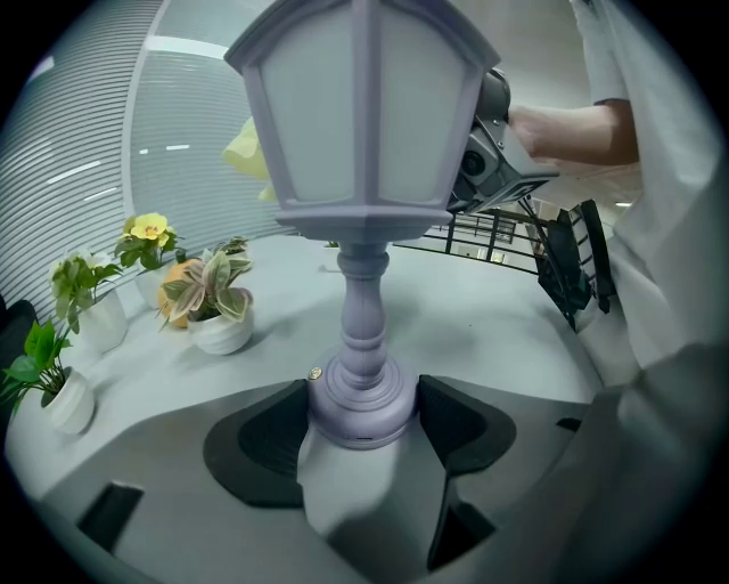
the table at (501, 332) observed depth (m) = 0.164
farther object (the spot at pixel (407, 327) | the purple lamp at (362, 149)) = spot at pixel (407, 327)
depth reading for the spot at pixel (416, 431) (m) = 0.084
